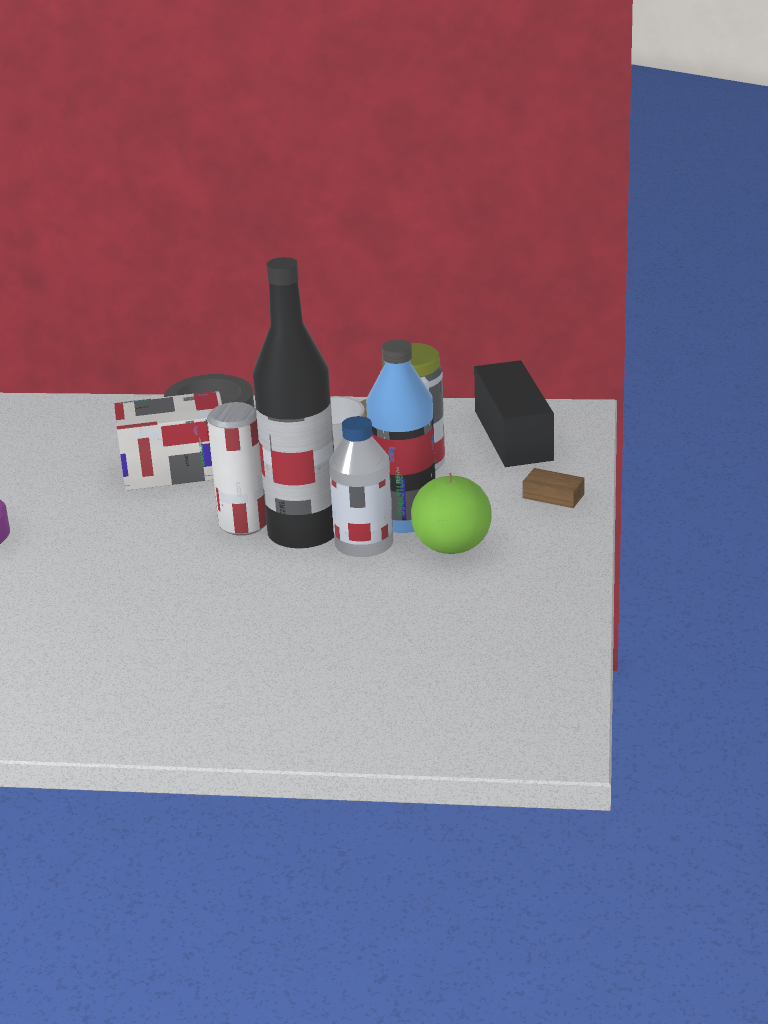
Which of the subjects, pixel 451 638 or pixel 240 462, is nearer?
pixel 451 638

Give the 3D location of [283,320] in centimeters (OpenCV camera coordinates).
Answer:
(-9.8, -18.7, 177.2)

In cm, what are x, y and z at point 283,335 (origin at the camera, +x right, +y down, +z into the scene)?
(-9.8, -17.3, 177.8)

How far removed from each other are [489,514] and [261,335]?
0.80 m

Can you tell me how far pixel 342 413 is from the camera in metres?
1.95

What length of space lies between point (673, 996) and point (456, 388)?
0.87 m

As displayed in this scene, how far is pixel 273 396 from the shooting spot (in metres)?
1.79

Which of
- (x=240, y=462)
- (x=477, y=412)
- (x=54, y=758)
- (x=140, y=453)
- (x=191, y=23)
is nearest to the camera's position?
(x=54, y=758)

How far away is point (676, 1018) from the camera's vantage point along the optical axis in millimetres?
2143

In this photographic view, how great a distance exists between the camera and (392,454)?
72.80 inches

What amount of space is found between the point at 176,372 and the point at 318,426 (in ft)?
2.65

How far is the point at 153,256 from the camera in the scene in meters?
2.49

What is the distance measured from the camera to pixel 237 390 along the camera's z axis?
2112 mm

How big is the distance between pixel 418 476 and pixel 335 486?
92 mm

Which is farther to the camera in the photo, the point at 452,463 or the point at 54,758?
the point at 452,463

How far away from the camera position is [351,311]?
250.1cm

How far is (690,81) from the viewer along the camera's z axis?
5246 millimetres
